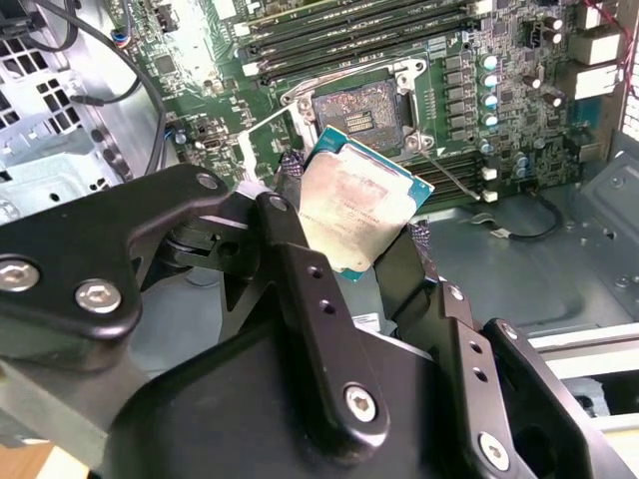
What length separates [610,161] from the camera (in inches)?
10.38

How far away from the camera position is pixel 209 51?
0.27 m

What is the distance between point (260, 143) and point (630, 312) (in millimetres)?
255

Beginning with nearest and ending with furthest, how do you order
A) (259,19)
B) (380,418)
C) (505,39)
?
(380,418)
(259,19)
(505,39)

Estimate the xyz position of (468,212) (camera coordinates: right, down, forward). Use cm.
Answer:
(12.4, -2.1, 32.6)

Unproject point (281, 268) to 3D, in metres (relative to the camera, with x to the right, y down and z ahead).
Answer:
(-0.008, 0.007, 0.086)

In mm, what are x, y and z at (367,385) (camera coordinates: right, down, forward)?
(8, 25, 66)

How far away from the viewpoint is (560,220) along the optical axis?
0.28 metres

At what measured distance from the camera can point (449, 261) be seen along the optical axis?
0.28 m

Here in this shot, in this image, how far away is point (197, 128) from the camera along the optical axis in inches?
11.67

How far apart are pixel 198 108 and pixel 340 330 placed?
258 mm

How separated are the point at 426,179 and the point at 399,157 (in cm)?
3.0

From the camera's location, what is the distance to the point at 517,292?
24.6cm

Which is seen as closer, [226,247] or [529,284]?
[226,247]

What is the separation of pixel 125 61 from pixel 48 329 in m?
0.26

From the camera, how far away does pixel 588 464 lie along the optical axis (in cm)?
7.6

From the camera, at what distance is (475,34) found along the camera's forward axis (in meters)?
0.26

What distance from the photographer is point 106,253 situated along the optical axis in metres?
0.07

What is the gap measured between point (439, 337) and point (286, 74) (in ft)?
0.73

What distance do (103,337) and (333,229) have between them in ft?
0.33

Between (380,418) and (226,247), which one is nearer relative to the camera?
(380,418)

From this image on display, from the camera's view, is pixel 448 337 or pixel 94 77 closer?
pixel 448 337

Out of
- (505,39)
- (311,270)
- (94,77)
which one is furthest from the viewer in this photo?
(94,77)
